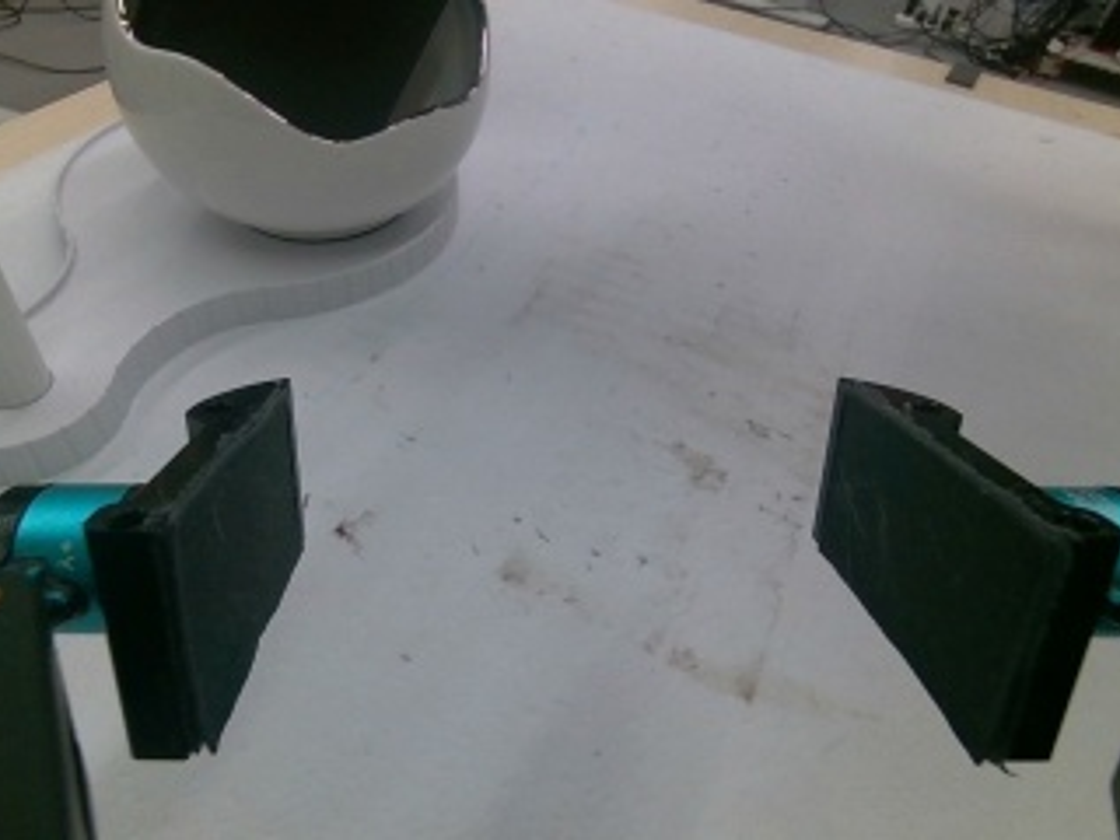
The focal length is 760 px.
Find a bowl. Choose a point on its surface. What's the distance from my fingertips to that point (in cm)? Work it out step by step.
Where the fingertips would meet: at (558, 470), depth ≈ 11.4 cm
Bowl: at (299, 103), depth ≈ 24.3 cm
Forward = object depth − fingertip depth = 24.3 − 11.4 = 12.9 cm
Right of the fingertips ≈ -7.2 cm
Down from the fingertips ≈ -10.9 cm
Distance = √(forward² + right² + down²) = √(12.9² + (-7.2)² + (-10.9)²) = 18.4 cm
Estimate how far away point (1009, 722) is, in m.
0.074
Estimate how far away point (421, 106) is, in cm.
25.9
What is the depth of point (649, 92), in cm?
45.2
